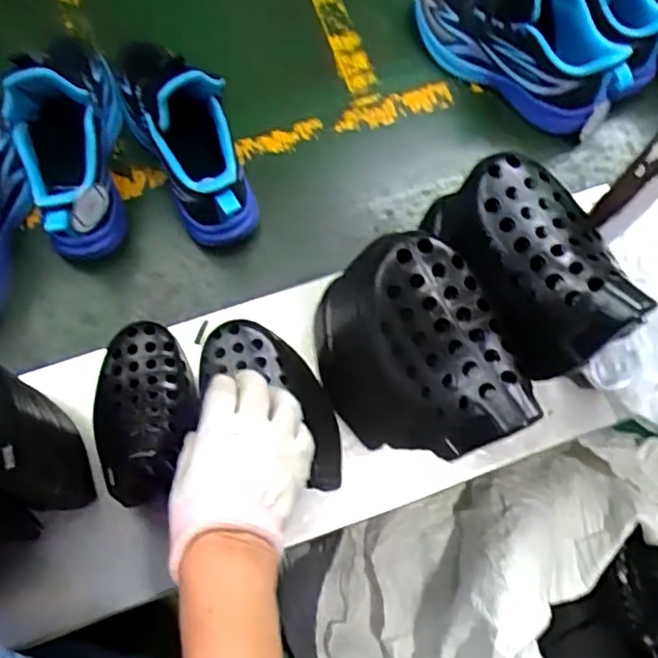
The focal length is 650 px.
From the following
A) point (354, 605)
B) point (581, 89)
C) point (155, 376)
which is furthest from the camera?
point (354, 605)

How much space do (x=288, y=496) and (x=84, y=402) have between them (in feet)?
1.321

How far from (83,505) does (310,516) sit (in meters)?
0.206

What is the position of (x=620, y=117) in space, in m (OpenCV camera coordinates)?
(0.358, -0.260, 0.802)

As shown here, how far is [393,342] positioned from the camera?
1.446ft

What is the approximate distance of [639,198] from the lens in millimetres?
468

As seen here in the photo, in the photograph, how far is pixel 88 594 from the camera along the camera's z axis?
574 millimetres

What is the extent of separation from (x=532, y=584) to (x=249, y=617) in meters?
0.482

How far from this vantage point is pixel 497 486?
2.778ft

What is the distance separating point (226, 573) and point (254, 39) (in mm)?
820

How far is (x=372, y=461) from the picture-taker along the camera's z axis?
2.027 feet

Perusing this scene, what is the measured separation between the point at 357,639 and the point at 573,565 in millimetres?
294

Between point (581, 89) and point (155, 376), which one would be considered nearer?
point (155, 376)

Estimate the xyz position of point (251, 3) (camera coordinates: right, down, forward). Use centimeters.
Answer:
(-10.9, -45.7, 90.5)

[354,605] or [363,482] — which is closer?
[363,482]

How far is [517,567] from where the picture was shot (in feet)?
2.425

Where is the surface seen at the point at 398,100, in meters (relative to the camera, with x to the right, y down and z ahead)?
(0.084, -0.275, 0.779)

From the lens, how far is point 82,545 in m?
0.587

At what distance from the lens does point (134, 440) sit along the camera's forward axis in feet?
1.594

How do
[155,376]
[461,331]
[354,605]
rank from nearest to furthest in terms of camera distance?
[461,331] → [155,376] → [354,605]

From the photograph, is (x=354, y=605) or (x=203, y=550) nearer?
(x=203, y=550)

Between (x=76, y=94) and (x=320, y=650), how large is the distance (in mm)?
734

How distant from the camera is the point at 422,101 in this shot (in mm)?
772
